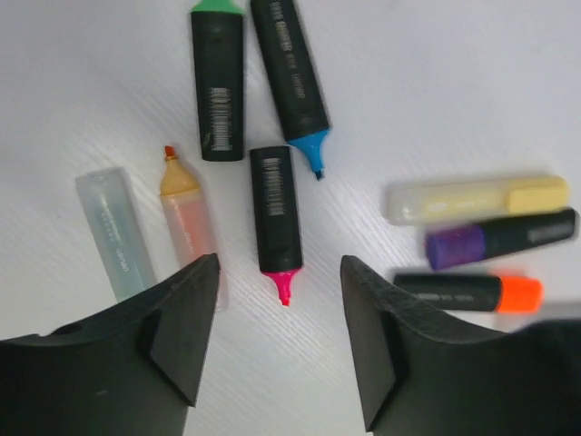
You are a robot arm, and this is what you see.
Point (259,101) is 0.0 cm above the table.
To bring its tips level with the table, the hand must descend 6.5 cm.
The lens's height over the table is 20.2 cm.
